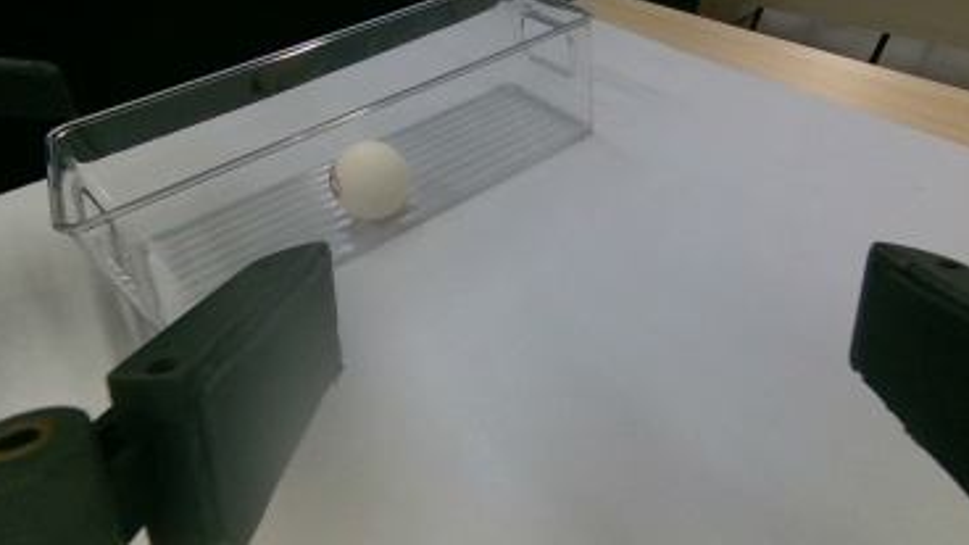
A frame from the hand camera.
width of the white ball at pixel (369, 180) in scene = 36 millimetres
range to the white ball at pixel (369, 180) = 266 millimetres
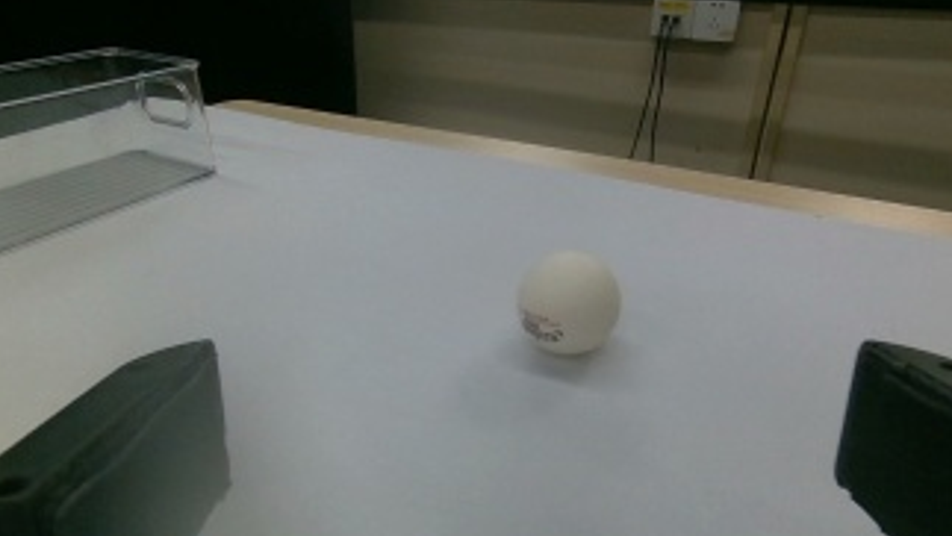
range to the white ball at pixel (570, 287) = 237 millimetres
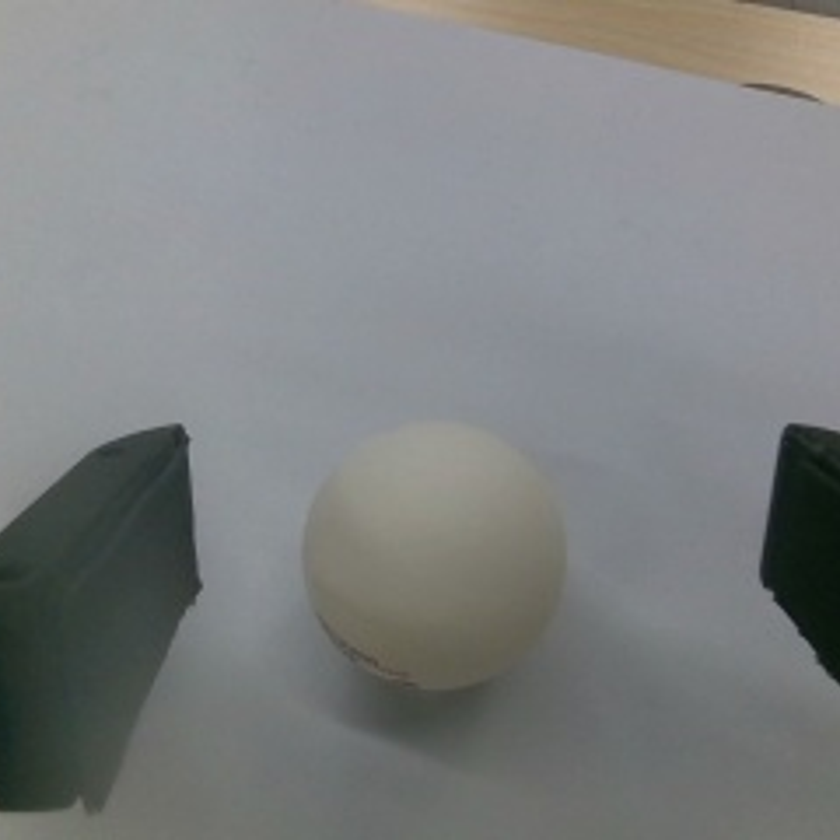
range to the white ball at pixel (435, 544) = 104 millimetres
